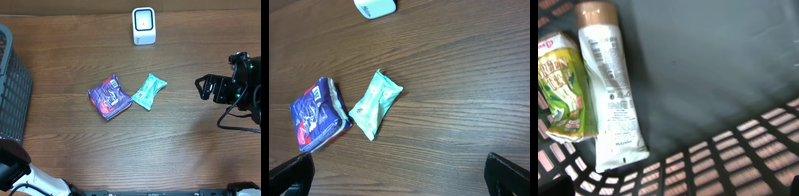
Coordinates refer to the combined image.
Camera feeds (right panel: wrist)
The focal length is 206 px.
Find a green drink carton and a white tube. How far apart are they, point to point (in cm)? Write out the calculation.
Green drink carton: pixel (561, 88), depth ≈ 24.3 cm
White tube: pixel (612, 88), depth ≈ 25.5 cm
Difference across the image ≈ 5.7 cm
Depth difference = 25.5 - 24.3 = 1.2 cm
Distance = √(difference across the image² + depth difference²) = √(5.7² + 1.2²) = 5.8 cm
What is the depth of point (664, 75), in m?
0.287
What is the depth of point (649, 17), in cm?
27.0
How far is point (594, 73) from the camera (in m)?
0.254
